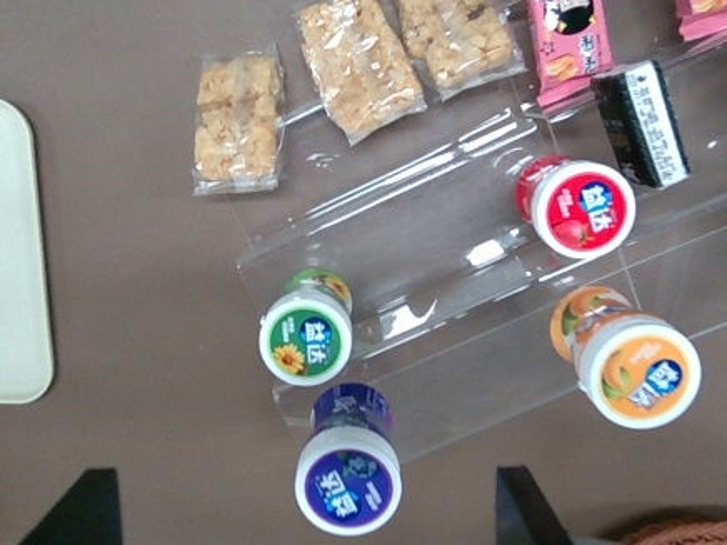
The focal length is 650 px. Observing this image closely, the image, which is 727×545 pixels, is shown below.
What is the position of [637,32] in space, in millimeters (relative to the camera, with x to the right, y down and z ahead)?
(215, -189, 499)

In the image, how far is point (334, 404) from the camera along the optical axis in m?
0.386

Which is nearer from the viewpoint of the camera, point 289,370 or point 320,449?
point 320,449

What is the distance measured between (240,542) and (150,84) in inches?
16.55

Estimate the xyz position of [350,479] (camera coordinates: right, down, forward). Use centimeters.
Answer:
(-0.7, 10.6, 33.2)

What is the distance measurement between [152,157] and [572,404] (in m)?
0.419

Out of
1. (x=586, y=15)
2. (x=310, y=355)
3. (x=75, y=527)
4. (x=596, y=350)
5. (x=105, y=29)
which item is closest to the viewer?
(x=75, y=527)

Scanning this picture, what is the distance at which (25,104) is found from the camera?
1.718 feet

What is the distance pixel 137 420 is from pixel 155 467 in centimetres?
4.8

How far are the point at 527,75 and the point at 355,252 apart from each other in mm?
198

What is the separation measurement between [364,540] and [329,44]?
43.9 cm

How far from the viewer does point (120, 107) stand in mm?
522

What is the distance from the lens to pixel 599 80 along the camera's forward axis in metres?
0.402

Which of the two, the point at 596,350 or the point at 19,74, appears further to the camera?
the point at 19,74

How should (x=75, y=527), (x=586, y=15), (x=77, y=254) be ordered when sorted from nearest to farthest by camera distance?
(x=75, y=527) → (x=586, y=15) → (x=77, y=254)

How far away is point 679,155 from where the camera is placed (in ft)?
1.255

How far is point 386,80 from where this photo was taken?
465mm

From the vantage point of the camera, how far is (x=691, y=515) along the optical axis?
59.0 cm

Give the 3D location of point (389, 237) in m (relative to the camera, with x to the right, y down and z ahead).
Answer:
(0.021, -0.030, 0.539)

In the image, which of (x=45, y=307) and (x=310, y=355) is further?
(x=45, y=307)

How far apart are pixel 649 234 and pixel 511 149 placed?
13.4cm

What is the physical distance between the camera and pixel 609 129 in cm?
41.3

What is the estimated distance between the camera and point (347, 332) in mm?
382
